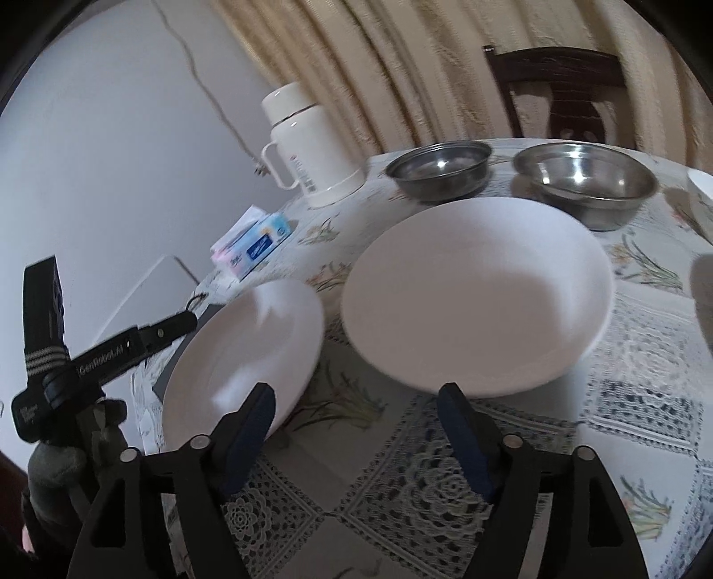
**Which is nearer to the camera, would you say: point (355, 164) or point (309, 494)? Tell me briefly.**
That's point (309, 494).

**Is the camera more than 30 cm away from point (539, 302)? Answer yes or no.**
no

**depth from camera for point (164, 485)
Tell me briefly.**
Looks like 5.6 cm.

